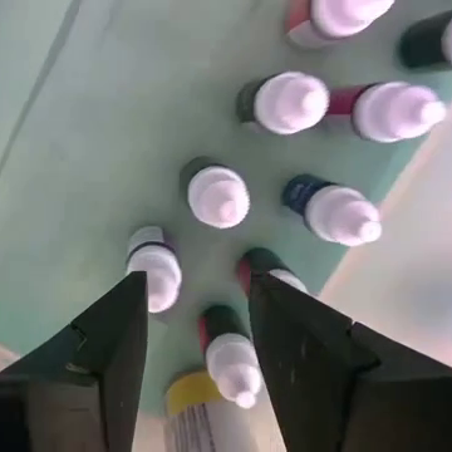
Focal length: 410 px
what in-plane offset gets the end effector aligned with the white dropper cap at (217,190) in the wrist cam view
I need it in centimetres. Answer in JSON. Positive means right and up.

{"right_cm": 0.4, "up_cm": 2.4}

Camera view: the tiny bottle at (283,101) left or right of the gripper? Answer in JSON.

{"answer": "right"}

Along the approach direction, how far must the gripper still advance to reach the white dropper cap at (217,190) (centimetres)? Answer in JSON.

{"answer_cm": 1.7}

